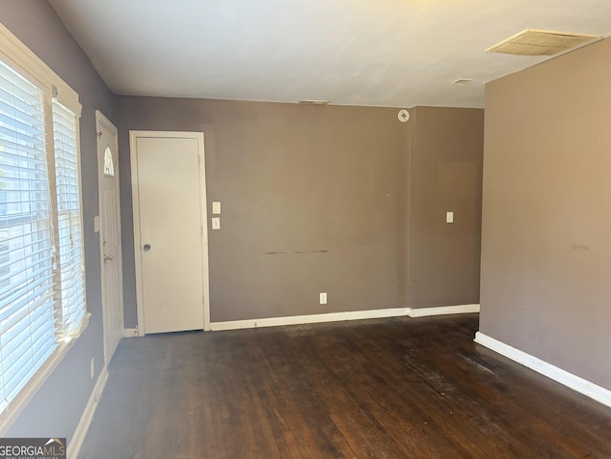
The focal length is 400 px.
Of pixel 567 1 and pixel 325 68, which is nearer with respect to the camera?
pixel 567 1

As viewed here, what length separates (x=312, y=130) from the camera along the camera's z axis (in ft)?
14.7

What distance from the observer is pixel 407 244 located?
4.80 meters

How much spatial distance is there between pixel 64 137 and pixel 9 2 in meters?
0.80

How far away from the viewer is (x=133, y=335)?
163 inches

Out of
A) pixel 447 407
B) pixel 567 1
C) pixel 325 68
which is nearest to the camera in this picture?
pixel 567 1

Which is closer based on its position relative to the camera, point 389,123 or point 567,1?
point 567,1

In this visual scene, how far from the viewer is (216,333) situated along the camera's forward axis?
4242 mm

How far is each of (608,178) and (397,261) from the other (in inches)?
95.1

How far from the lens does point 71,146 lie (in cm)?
239

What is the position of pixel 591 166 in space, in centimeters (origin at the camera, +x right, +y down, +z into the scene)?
(204, -45, 282)

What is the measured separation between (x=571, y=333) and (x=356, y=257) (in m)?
2.26

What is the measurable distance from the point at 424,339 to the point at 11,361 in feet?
11.4

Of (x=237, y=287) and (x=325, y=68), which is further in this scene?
(x=237, y=287)

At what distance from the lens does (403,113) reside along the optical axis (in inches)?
184

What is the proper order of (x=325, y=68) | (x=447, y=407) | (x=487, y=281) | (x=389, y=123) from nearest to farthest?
1. (x=447, y=407)
2. (x=325, y=68)
3. (x=487, y=281)
4. (x=389, y=123)

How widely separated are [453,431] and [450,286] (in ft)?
8.55

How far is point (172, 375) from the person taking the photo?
10.6ft

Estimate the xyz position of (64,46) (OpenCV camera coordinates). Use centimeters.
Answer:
(-139, -105, 229)

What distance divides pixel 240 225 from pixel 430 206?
225 cm

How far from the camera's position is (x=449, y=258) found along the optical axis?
4.81m

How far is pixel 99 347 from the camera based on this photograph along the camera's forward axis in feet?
9.82

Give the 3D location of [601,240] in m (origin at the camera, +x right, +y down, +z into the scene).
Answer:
(2.07, 0.08, 2.76)
